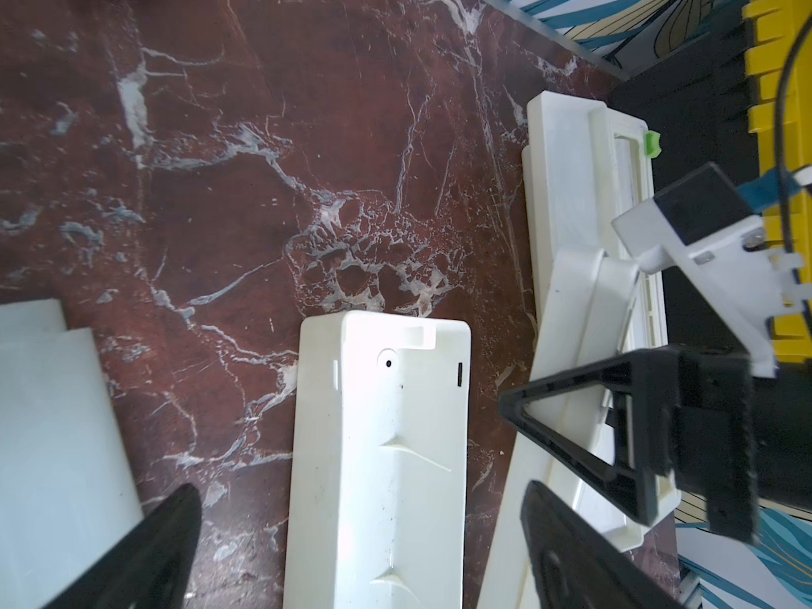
[INFO] the plastic wrap roll at 3,411 lateral side relative to the gripper: Left
[INFO] wrist-cam vertical offset from the gripper axis to the plastic wrap roll at 3,411: Up: 0.5 centimeters
[INFO] the plastic wrap roll at 3,411 distance along gripper axis: 2.6 centimeters
